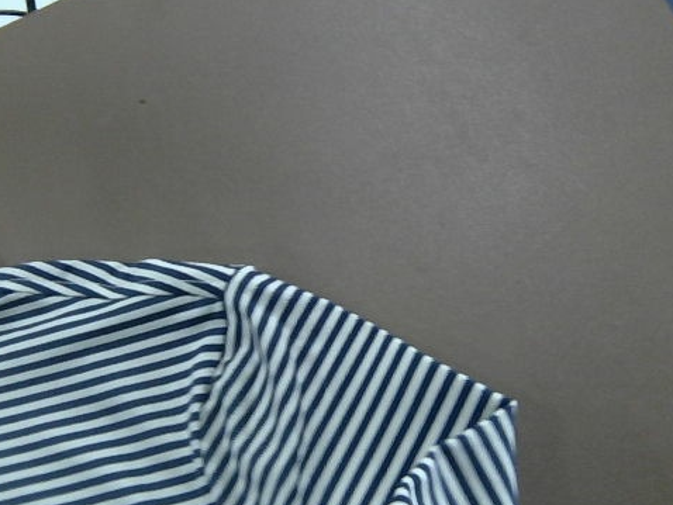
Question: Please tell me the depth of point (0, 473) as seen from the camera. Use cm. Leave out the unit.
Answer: 24.3

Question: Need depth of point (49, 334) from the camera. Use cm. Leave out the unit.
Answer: 25.5

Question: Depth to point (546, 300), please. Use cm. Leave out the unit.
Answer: 22.7

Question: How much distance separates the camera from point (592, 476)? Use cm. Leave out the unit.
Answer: 20.8

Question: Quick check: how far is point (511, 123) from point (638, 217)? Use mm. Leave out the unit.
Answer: 57

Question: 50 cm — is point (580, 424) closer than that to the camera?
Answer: Yes.

